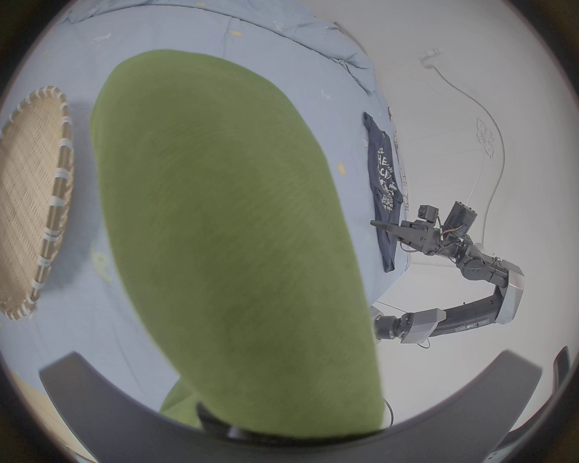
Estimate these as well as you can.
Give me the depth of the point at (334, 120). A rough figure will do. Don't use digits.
Thirty-eight centimetres.
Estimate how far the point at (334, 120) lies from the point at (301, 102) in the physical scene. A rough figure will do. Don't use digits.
Thirteen centimetres.
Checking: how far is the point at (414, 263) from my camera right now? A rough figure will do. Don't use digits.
Seventy-eight centimetres.
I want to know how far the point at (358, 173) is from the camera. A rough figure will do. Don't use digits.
Forty-five centimetres.
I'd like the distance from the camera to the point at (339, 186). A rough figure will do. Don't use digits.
Thirty-eight centimetres.
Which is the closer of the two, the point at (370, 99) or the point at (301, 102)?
The point at (301, 102).
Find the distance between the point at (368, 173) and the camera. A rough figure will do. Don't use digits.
Forty-nine centimetres.
